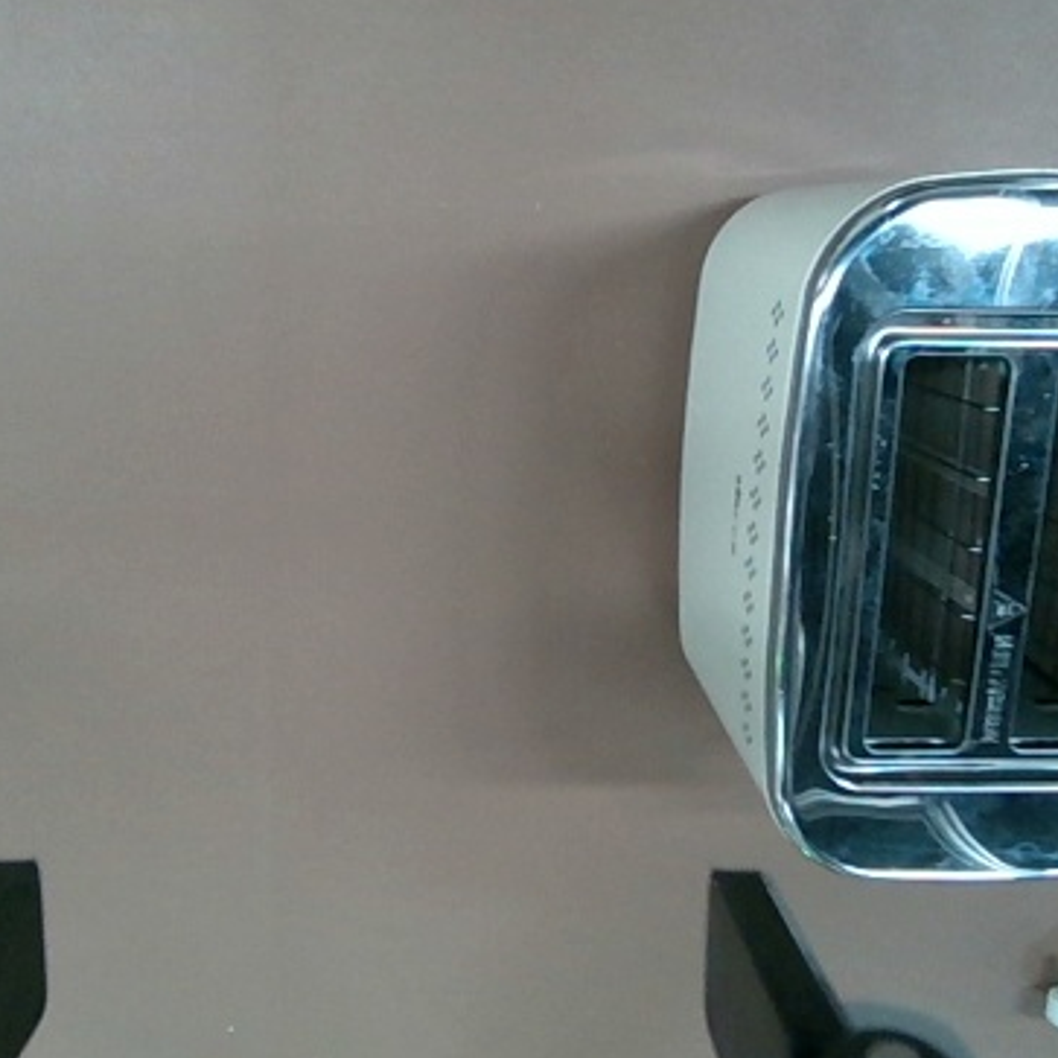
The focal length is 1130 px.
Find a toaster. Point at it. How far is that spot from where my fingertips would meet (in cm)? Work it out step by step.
Where the fingertips would meet: pixel (384, 893), depth: about 16.4 cm
Toaster: pixel (966, 397), depth: about 38.2 cm
Ahead = object depth - fingertip depth = 38.2 - 16.4 = 21.8 cm
Right of the fingertips: about 18.3 cm
Down from the fingertips: about -8.9 cm
Straight-line distance = sqrt(ahead^2 + right^2 + down^2) = sqrt(21.8^2 + 18.3^2 + (-8.9)^2) = 29.8 cm
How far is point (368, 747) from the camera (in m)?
0.581
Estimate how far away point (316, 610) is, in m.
0.563
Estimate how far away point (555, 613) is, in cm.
56.6
